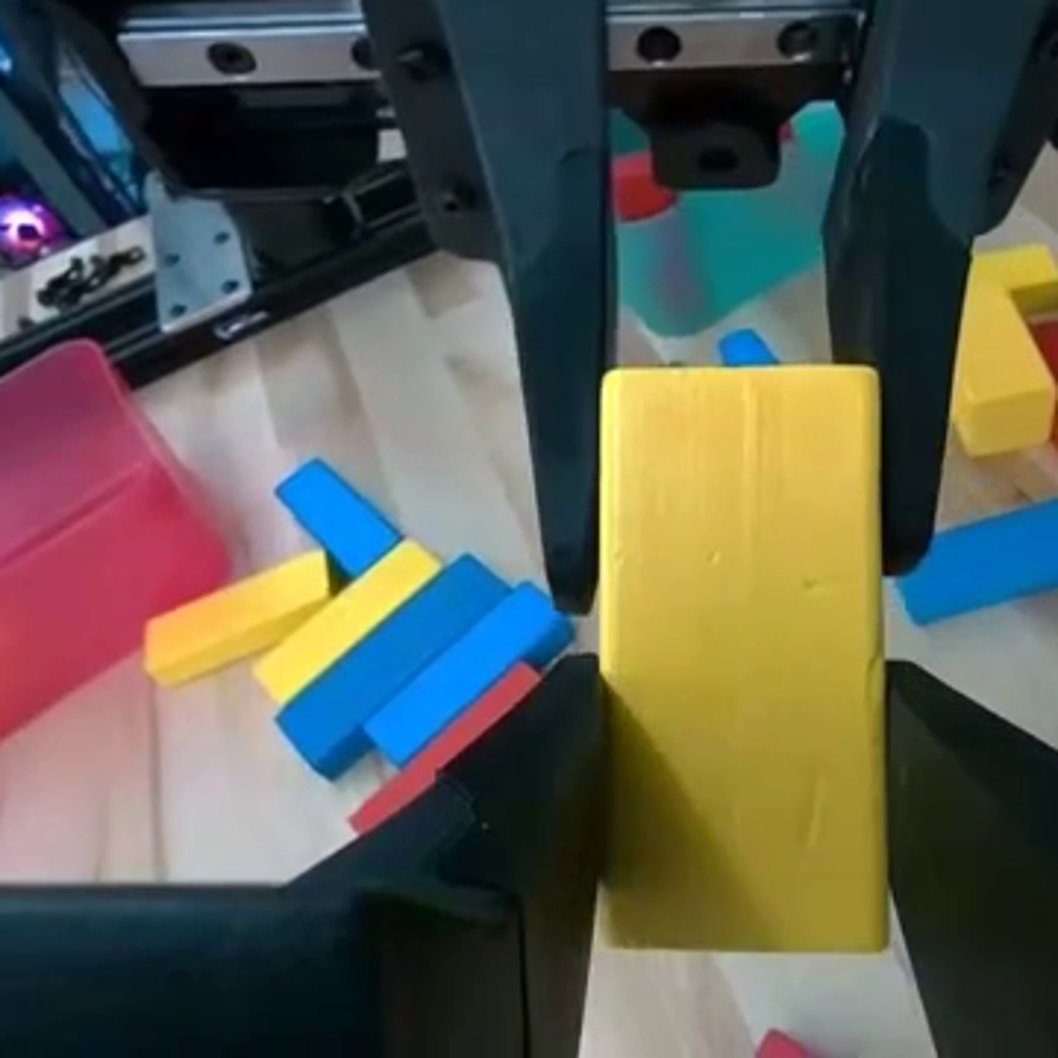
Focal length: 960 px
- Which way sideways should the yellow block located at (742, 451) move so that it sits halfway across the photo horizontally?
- left
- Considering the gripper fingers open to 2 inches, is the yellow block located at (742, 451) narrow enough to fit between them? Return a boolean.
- true
